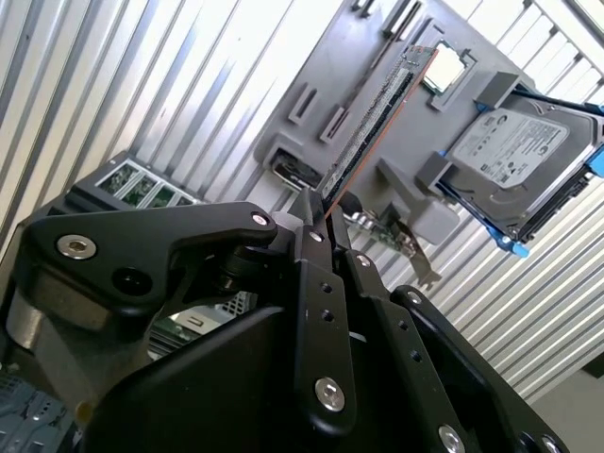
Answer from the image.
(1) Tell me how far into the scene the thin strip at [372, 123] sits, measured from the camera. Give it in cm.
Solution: 13.7 cm
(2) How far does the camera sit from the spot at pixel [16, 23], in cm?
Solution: 32.9 cm
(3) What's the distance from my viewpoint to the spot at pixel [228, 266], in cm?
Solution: 10.0 cm
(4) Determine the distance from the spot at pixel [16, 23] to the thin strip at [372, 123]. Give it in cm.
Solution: 36.8 cm
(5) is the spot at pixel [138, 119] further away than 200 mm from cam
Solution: Yes
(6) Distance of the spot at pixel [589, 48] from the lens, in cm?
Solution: 36.4 cm
